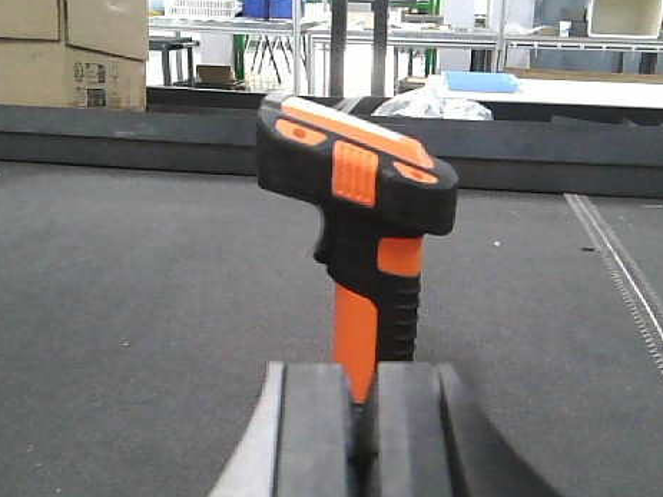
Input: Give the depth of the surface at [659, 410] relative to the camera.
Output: The camera is 43.4 centimeters from the surface at [659, 410].
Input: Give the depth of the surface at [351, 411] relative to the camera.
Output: The camera is 10.2 centimeters from the surface at [351, 411].
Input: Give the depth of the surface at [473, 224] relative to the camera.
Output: The camera is 77.7 centimeters from the surface at [473, 224].
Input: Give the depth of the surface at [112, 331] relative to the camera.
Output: The camera is 53.3 centimeters from the surface at [112, 331].
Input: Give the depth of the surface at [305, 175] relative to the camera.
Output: The camera is 32.8 centimeters from the surface at [305, 175].
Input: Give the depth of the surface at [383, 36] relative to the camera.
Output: The camera is 195.6 centimeters from the surface at [383, 36].
